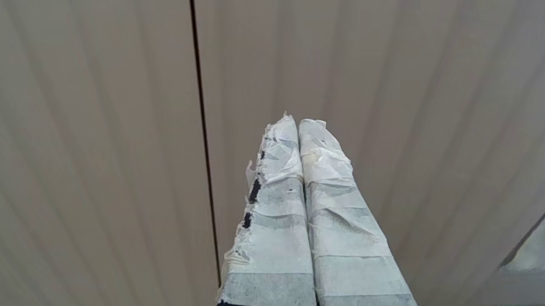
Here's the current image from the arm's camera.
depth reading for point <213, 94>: 13 in
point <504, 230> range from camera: 20 in
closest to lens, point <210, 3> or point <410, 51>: Point <210, 3>
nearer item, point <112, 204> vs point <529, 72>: Point <529, 72>
